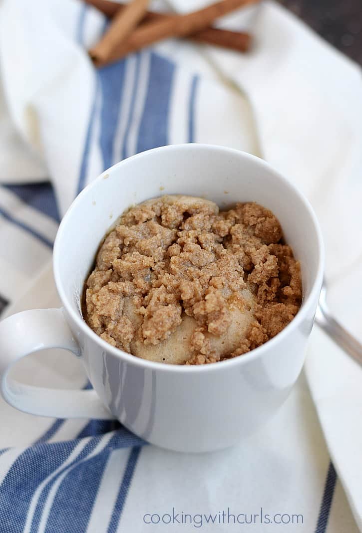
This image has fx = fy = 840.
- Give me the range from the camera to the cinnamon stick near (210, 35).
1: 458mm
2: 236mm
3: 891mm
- 1
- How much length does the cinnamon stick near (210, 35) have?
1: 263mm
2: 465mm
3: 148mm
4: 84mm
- 4
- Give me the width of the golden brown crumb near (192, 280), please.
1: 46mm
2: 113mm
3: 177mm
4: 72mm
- 4
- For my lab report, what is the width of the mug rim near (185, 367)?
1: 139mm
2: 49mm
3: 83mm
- 3
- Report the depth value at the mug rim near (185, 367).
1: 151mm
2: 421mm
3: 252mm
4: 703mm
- 3
